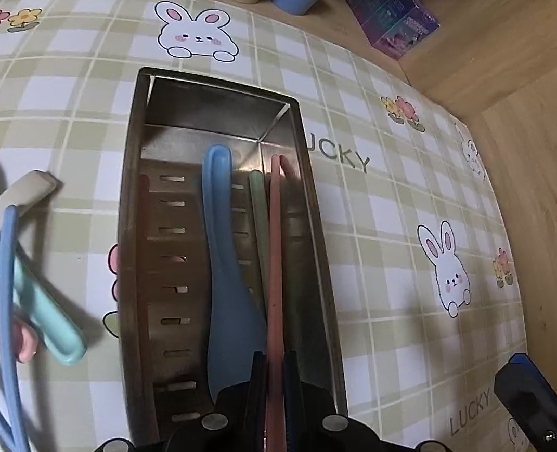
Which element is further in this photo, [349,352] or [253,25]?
[253,25]

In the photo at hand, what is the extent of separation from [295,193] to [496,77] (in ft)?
1.53

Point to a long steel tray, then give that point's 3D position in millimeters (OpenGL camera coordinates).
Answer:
(314,225), at (18, 0, -159)

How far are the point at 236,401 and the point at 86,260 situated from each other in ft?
0.34

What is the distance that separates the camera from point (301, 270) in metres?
0.16

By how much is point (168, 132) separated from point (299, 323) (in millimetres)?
137

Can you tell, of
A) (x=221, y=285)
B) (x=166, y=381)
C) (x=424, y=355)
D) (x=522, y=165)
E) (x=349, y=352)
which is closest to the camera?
(x=166, y=381)

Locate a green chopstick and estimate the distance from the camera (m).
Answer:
(258,223), 0.186 m

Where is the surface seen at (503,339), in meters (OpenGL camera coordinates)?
(0.285, -0.129, -0.310)

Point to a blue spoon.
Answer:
(225,269)

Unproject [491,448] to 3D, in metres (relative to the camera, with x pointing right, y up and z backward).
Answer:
(0.247, -0.238, -0.235)

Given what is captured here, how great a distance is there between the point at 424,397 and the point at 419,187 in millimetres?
203

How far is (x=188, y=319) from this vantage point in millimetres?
150

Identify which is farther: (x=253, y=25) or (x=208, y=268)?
(x=253, y=25)

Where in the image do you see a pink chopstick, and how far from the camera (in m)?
[274,265], 0.155 m

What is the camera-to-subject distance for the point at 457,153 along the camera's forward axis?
0.41m

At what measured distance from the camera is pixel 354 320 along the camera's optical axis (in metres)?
0.20

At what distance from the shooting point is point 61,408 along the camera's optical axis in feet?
0.33

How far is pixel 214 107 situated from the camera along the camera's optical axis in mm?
181

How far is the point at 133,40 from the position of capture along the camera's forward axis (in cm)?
20.3

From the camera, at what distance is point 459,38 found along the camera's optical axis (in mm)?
379
